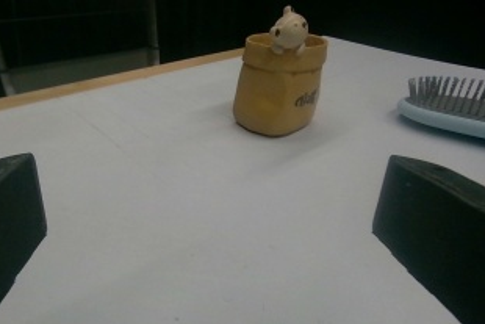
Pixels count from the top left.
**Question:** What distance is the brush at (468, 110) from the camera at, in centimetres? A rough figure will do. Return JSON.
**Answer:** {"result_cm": 33}

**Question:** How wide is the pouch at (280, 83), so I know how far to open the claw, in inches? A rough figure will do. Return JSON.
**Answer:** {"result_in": 3}

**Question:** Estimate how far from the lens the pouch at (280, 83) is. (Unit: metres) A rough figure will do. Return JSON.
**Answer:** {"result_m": 0.29}

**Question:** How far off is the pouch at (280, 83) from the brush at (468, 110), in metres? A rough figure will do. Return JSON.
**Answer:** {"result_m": 0.20}

